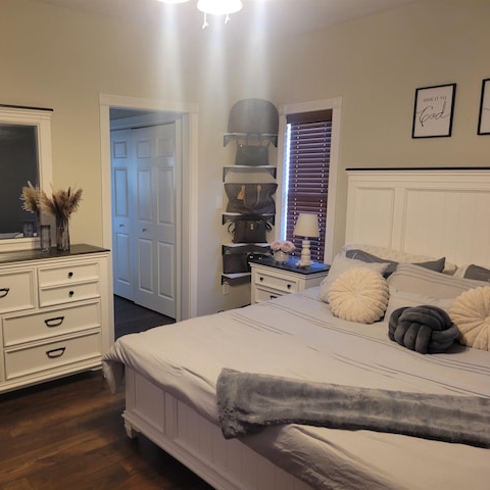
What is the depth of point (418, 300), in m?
2.578
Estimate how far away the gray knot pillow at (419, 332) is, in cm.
219.7
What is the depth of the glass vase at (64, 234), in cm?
329.7
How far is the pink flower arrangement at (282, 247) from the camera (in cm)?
385.7
